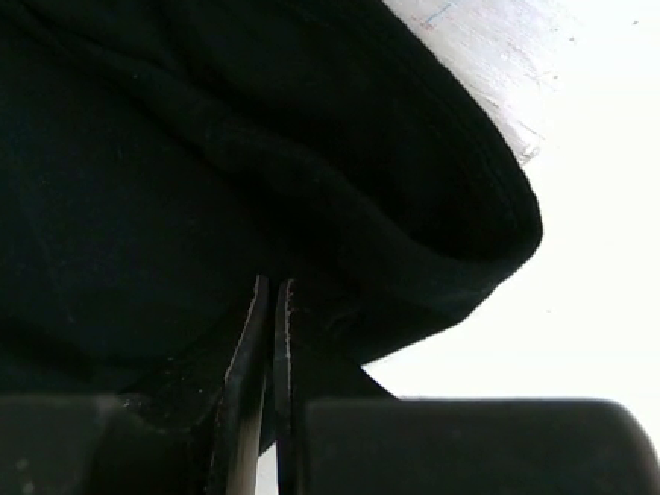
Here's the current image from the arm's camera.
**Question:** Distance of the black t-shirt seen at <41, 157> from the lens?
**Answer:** Around 15.7 centimetres.

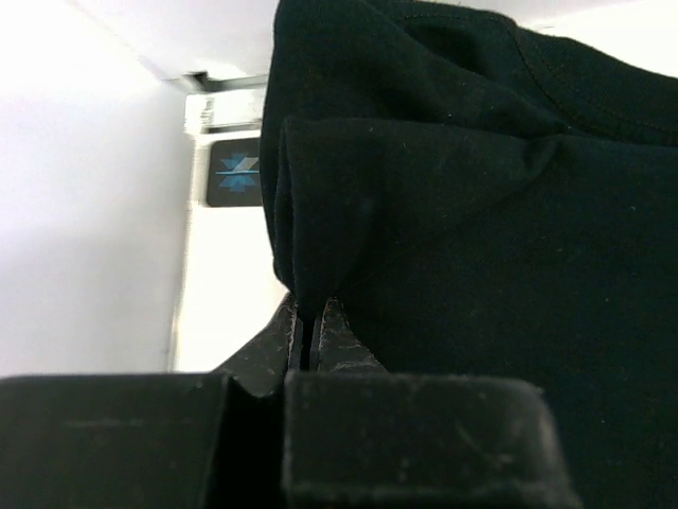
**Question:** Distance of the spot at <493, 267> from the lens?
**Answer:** Around 14.5 centimetres.

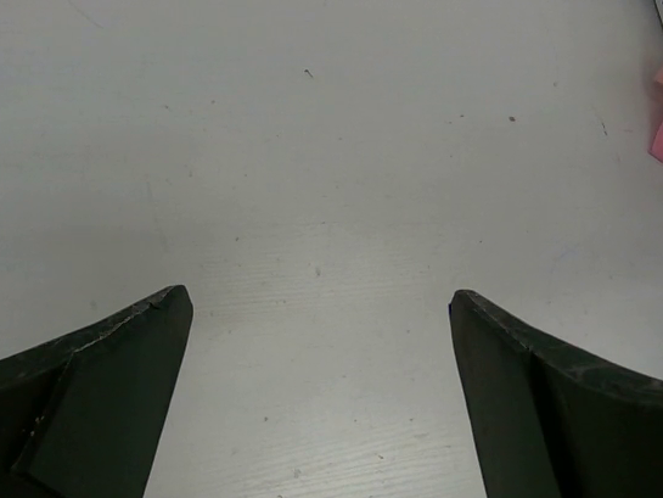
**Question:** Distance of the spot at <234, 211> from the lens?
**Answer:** Around 38.1 centimetres.

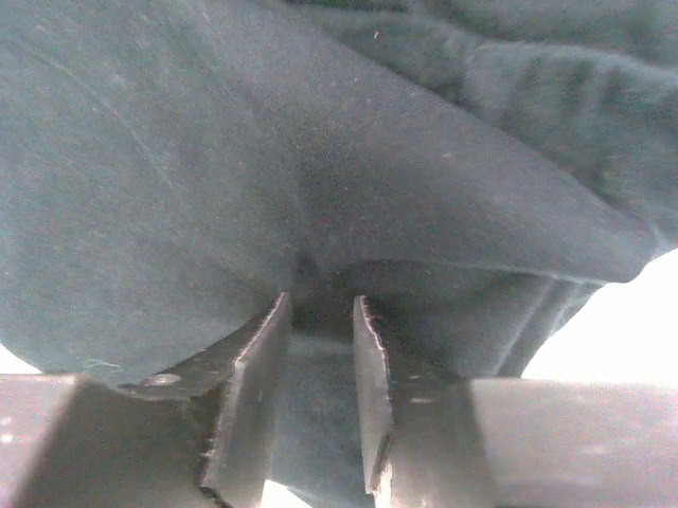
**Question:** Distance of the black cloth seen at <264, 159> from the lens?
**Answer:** Around 12.3 centimetres.

